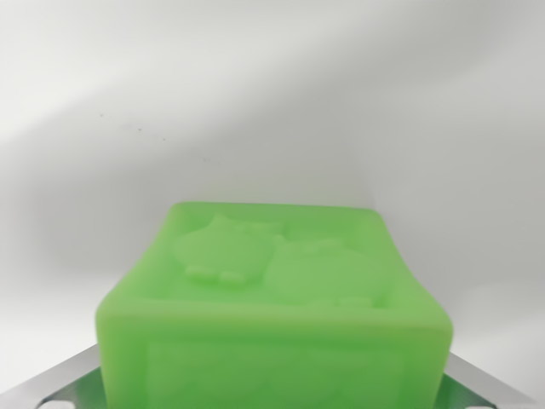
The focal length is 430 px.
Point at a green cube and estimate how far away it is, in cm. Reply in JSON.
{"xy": [254, 306], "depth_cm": 7.0}
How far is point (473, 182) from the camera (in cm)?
10.9
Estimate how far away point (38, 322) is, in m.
0.123
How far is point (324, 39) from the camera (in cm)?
9.9
